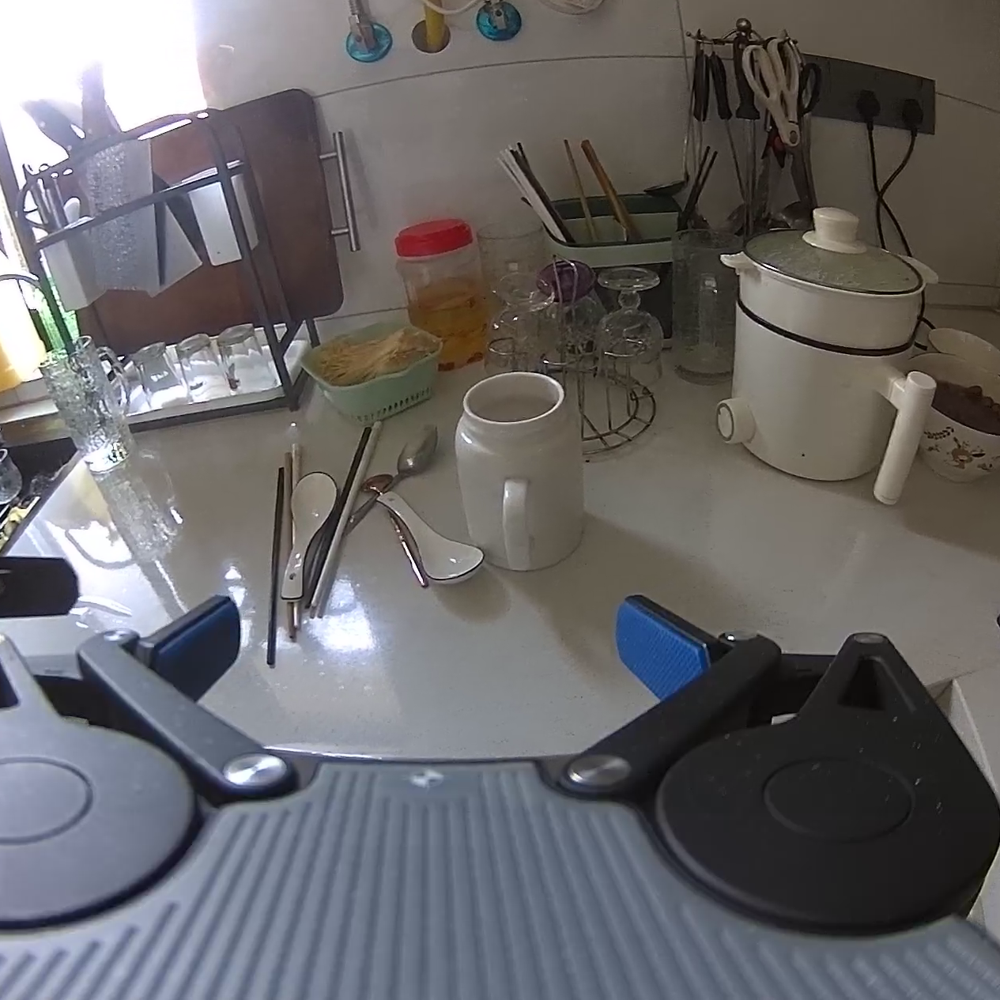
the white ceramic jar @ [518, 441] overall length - 14.2 cm.
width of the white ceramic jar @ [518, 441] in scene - 8.5 cm.
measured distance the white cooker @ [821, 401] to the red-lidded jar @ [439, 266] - 43.9 cm.
